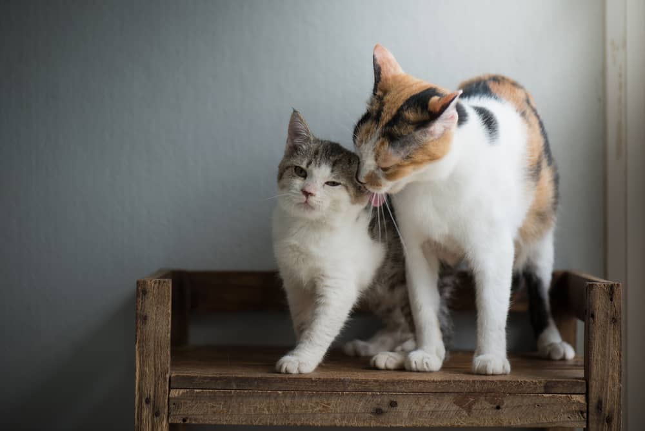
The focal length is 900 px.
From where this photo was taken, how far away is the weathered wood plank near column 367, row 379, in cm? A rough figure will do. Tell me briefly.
Approximately 79 centimeters.

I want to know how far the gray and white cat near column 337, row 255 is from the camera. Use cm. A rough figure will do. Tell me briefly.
Estimated at 85 centimeters.

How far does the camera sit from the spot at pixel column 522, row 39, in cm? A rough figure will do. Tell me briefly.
Roughly 100 centimeters.

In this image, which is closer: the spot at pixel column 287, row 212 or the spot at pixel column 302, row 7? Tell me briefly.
Should be the spot at pixel column 287, row 212.

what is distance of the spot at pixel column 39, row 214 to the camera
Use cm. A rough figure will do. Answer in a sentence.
The depth is 101 centimeters.

